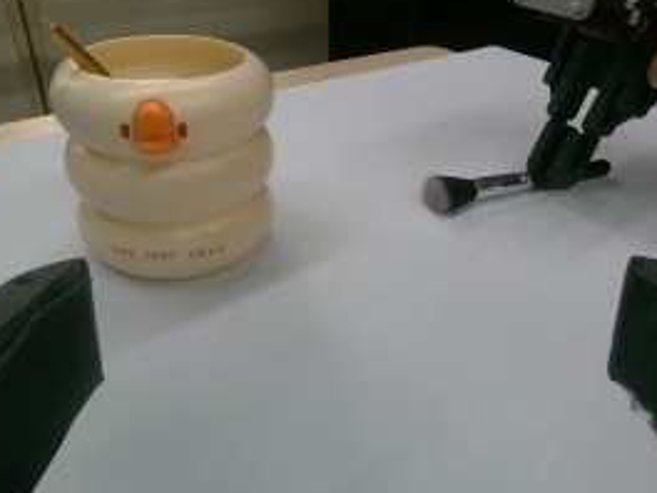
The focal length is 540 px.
Range to the brush at 476,190, in mm? No need to be exact. Just the number. 342
Based on this photo, what's the distance between the cream cup at 160,153 and the spot at pixel 317,252, in mm? No need to be exact. Just the number. 108
i need the depth for the spot at pixel 431,412
Give it in mm. No need to be exact. Just the number. 212
What's the camera depth reading for the cream cup at 160,153, in mm? No need to be exact. Just the number. 216
The spot at pixel 610,168 is it farther from camera than the spot at pixel 498,476? yes
quick q: the spot at pixel 593,409 under 100 millimetres from the cam? no
What depth would a depth sensor at the camera report for the spot at pixel 610,148, in mm? No need to be exact. Just the number. 437
From the viewpoint of this shot, is the spot at pixel 202,80 under 540 millimetres away? yes
